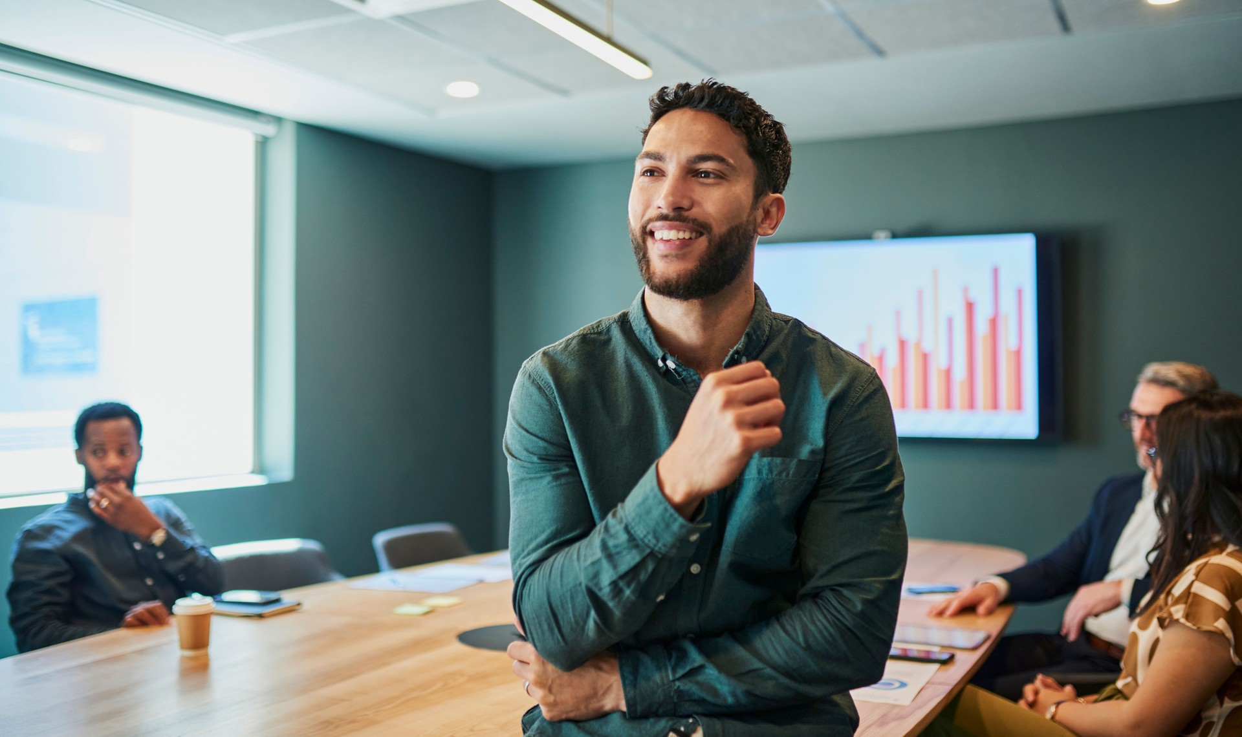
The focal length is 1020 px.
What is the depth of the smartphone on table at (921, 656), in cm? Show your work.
Edges: (889, 651), (953, 658)
Actual size: about 14.4 cm
Apparent size = sqrt((953 - 889)^2 + (658 - 651)^2) = 64 px
Depth = focal length * actual size / apparent size = 1020 * 14.4 / 64 = 229.5 cm
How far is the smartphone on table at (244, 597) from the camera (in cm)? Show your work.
Edges: (217, 596), (281, 598)
Actual size: about 17.4 cm
Apparent size = sqrt((281 - 217)^2 + (598 - 596)^2) = 64 px
Depth = focal length * actual size / apparent size = 1020 * 17.4 / 64 = 277.3 cm
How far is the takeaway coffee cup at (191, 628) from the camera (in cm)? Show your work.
Edges: (193, 593), (193, 655)
Actual size: about 14.1 cm
Apparent size = 655 - 593 = 62 px
Depth = focal length * actual size / apparent size = 1020 * 14.1 / 62 = 232.0 cm
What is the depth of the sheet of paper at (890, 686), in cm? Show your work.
Edges: (850, 693), (938, 664)
Actual size: about 18.6 cm
Apparent size = sqrt((938 - 850)^2 + (693 - 664)^2) = 93 px
Depth = focal length * actual size / apparent size = 1020 * 18.6 / 93 = 204.0 cm
